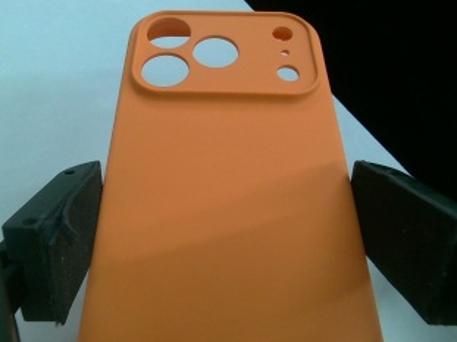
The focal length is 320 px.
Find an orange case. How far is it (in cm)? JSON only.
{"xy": [228, 272], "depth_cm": 7.8}
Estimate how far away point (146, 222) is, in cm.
8.3
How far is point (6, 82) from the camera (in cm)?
18.2
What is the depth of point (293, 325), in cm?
7.4
